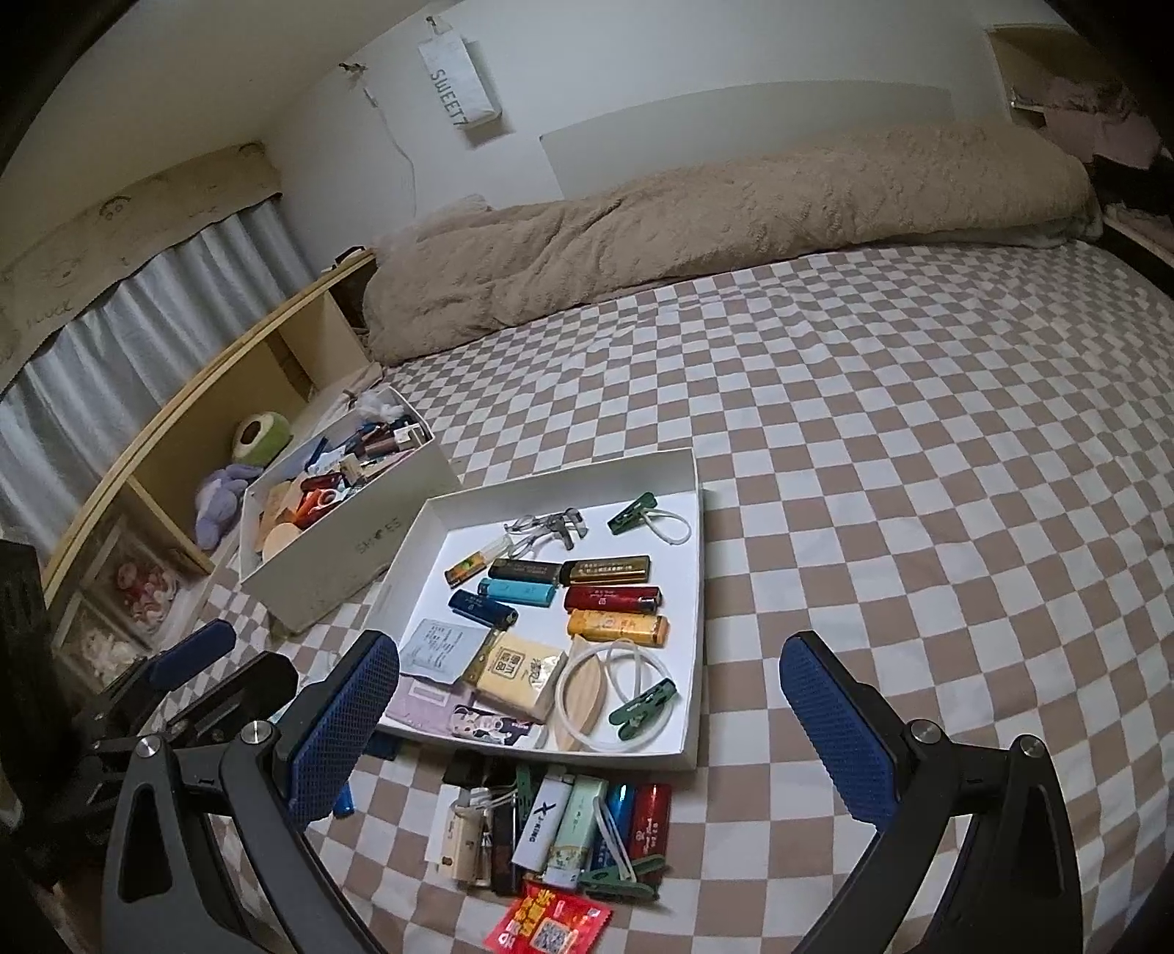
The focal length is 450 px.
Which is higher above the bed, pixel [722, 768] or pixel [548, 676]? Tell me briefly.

Pixel [548, 676] is higher.

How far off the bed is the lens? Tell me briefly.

The camera is at 11.8 in.

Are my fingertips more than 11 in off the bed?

no

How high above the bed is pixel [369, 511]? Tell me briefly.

Its height is 2.9 in.

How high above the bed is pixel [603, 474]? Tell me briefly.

Its height is 1.2 in.

